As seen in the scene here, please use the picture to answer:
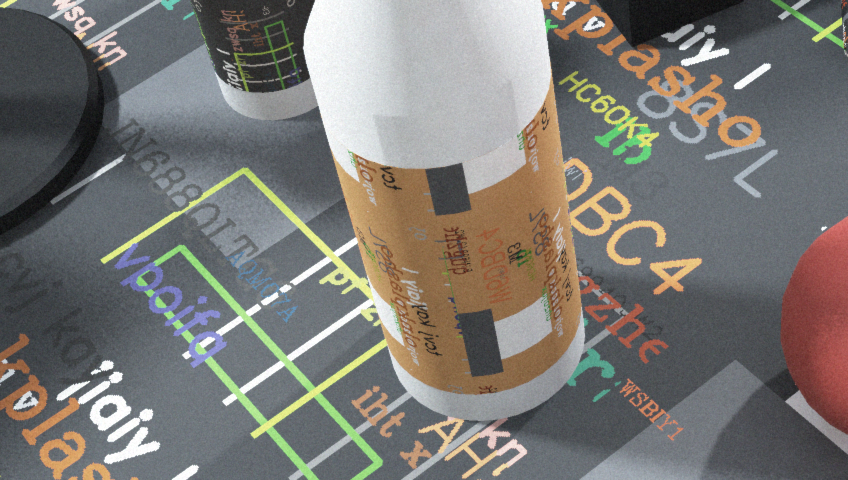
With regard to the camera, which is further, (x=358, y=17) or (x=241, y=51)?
(x=241, y=51)

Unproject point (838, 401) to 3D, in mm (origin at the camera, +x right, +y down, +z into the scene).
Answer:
(117, 46, 469)

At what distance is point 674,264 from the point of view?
21.92 inches

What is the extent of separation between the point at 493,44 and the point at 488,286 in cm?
8.5

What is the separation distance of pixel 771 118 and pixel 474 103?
0.666 feet

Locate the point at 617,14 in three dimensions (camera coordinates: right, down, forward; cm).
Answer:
(7.3, -8.5, 62.3)

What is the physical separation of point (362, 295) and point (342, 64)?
158mm

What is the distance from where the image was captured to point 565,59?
2.054 ft

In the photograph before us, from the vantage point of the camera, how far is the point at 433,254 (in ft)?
1.525

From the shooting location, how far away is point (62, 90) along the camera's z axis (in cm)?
63.6

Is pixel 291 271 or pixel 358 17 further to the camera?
pixel 291 271

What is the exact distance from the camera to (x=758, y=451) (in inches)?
19.94

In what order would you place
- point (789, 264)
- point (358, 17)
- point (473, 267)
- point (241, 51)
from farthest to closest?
point (241, 51)
point (789, 264)
point (473, 267)
point (358, 17)

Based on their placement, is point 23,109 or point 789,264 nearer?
point 789,264

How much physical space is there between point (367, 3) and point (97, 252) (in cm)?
22.3

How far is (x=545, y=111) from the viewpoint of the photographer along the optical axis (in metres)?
0.449

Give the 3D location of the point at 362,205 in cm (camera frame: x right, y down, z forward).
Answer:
(-1.7, -1.0, 46.4)

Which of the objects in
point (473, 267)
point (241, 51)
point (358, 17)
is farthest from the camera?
point (241, 51)

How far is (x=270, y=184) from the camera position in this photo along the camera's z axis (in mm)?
608

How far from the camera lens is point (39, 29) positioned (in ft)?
2.170

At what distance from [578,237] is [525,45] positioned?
6.06 inches

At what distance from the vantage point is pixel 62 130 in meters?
0.622
